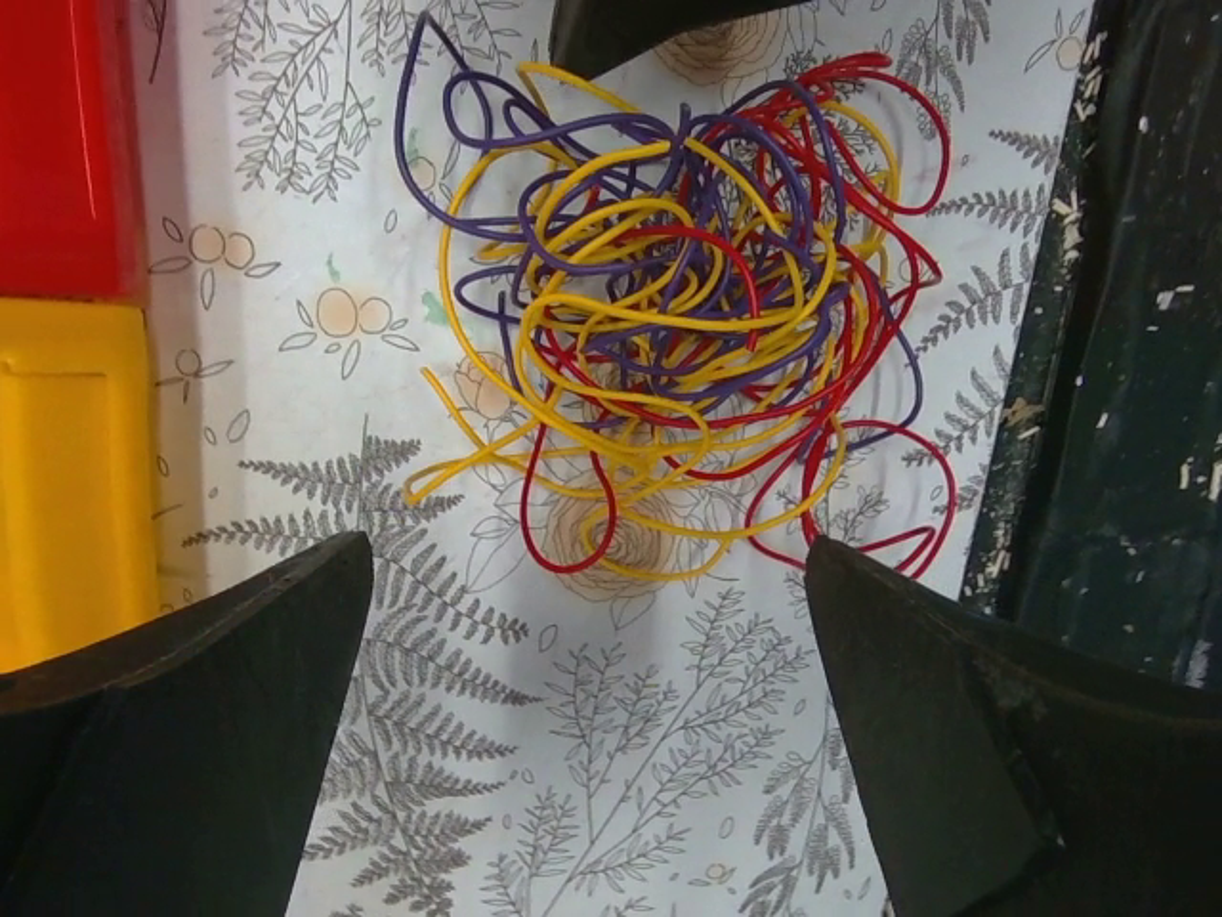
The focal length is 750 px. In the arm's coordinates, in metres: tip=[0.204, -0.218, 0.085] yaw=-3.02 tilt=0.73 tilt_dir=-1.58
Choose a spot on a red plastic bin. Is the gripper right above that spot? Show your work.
Red plastic bin: at (58, 134)
Going straight down, the gripper lands at: (566, 494)
Offset right in the image ≈ -0.108 m
Offset up in the image ≈ 0.085 m
Image right, in the arm's axes = (cos(yaw), sin(yaw)) = (cos(-3.02), sin(-3.02)) = (-0.993, -0.121)
Image up, in the arm's axes = (-sin(yaw), cos(yaw)) = (0.121, -0.993)
Move = offset right · image right + offset up · image up = -0.108 · (-0.993, -0.121) + 0.085 · (0.121, -0.993) = (0.118, -0.071) m
Goal = tip + move = (0.204, -0.218) + (0.118, -0.071) = (0.322, -0.289) m
Length of the move = √(0.118² + (-0.071)²) = 0.138 m
Lined up (within 0.02 m)? 0.138 ≥ 0.02, so no
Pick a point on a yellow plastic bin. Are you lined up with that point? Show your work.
Yellow plastic bin: at (67, 476)
Going straight down, the gripper lands at: (566, 494)
Offset right in the image ≈ -0.113 m
Offset up in the image ≈ 0.013 m
Image right, in the arm's axes = (cos(yaw), sin(yaw)) = (cos(-3.02), sin(-3.02)) = (-0.993, -0.121)
Image up, in the arm's axes = (-sin(yaw), cos(yaw)) = (0.121, -0.993)
Move = offset right · image right + offset up · image up = -0.113 · (-0.993, -0.121) + 0.013 · (0.121, -0.993) = (0.114, 0.001) m
Goal = tip + move = (0.204, -0.218) + (0.114, 0.001) = (0.318, -0.217) m
Length of the move = √(0.114² + 0.001²) = 0.114 m
Lined up (within 0.02 m)? 0.114 ≥ 0.02, so no
